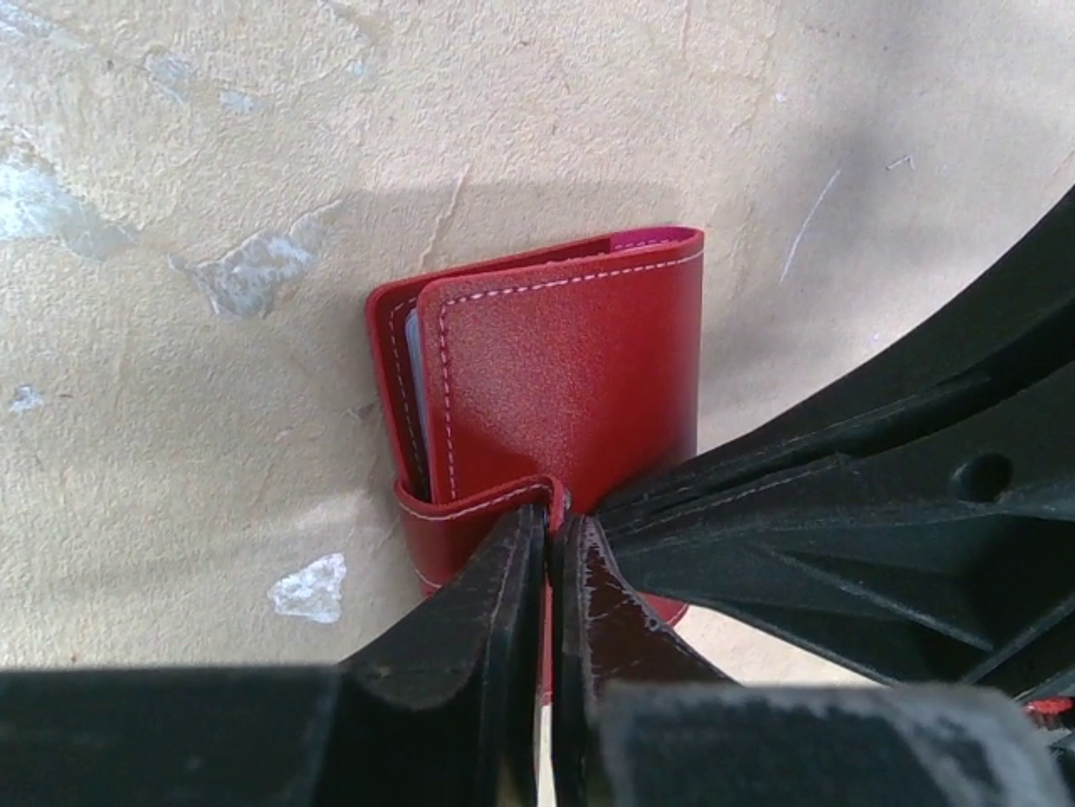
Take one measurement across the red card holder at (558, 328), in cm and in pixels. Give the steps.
Real span ≈ 7.1 cm
Opposite edges: (390, 442), (695, 375)
Span in pixels = √((695 - 390)² + (442 - 375)²) = 312 px
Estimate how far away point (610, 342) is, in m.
0.151
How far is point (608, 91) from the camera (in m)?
0.156
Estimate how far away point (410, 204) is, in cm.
14.1
